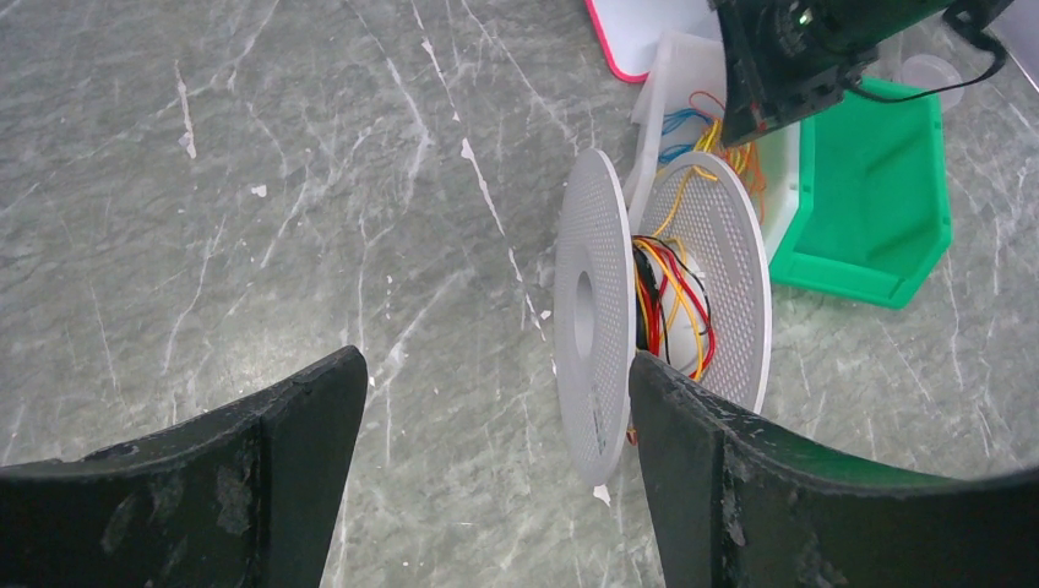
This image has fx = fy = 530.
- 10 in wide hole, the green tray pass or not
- yes
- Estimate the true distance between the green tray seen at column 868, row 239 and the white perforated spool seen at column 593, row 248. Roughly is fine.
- 13 in
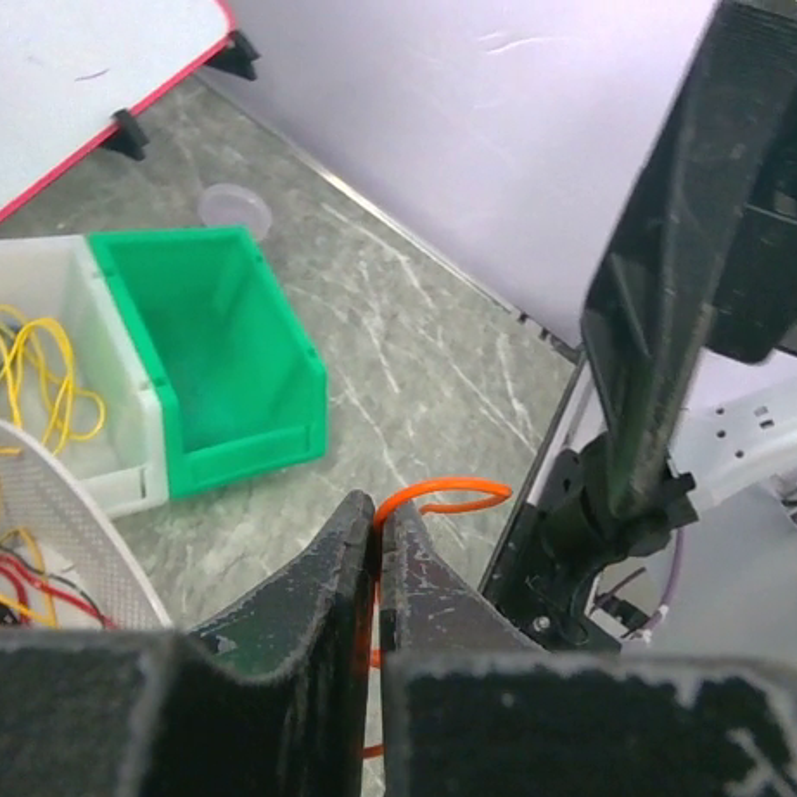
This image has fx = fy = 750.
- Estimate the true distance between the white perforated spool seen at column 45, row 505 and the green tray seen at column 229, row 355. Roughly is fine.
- 12 in
